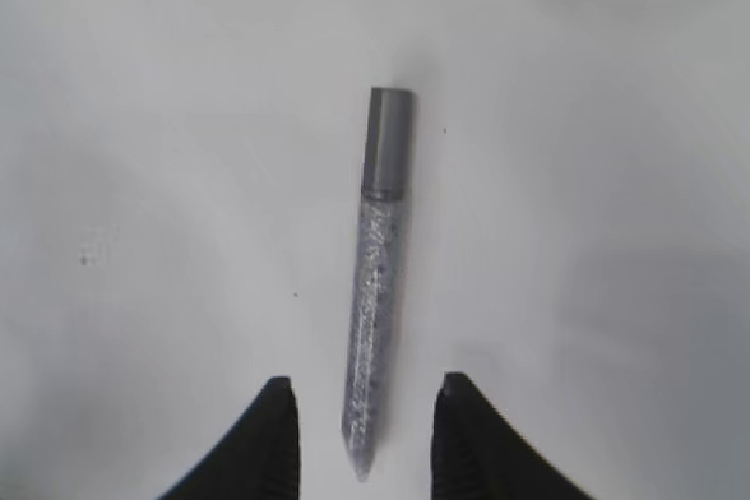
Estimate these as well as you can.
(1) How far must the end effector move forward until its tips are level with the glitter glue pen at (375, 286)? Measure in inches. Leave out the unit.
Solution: 3.1
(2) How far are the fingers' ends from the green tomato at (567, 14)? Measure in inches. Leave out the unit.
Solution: green tomato not found
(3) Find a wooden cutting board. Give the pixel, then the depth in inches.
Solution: not in the image
